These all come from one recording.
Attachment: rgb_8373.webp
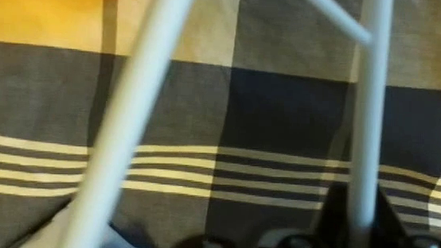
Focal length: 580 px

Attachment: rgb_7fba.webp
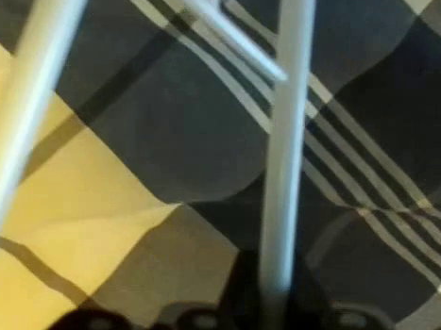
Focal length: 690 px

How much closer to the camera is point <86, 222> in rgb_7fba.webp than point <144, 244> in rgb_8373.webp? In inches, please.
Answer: 2.3 inches
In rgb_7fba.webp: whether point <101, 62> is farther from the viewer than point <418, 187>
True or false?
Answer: false
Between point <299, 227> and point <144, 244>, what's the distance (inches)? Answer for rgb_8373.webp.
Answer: approximately 4.3 inches
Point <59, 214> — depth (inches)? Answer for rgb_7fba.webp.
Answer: approximately 13.4 inches
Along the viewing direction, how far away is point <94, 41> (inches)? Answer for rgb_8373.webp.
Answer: approximately 14.4 inches
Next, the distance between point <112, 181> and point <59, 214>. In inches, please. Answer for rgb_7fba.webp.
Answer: approximately 1.2 inches
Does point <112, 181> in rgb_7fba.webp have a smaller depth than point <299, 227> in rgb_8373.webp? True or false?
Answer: true
